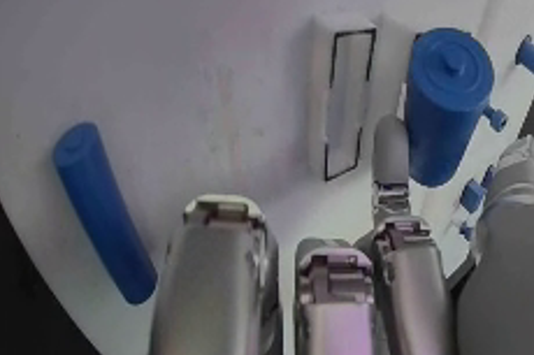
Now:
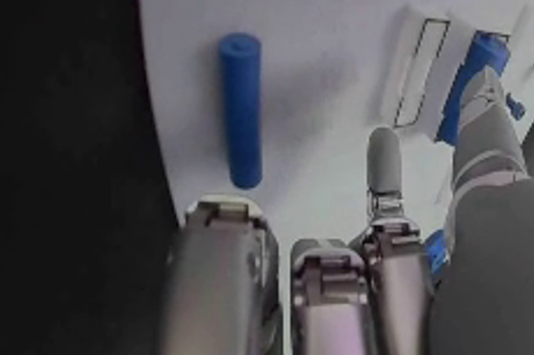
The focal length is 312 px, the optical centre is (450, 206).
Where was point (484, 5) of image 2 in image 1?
[430, 0]
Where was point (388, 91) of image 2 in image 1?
[312, 136]
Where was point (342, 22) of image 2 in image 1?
[218, 66]
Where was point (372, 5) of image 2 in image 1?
[259, 33]
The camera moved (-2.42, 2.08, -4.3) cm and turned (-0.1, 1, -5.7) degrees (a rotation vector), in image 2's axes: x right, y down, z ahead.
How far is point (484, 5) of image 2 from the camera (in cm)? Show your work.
Match in image 1: (430, 0)
Lens distortion: too large to triangulate
Estimated depth ~ 18.3 cm
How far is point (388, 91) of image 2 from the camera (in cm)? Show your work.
Match in image 1: (312, 136)
Lens distortion: too large to triangulate
Estimated depth ~ 16.6 cm
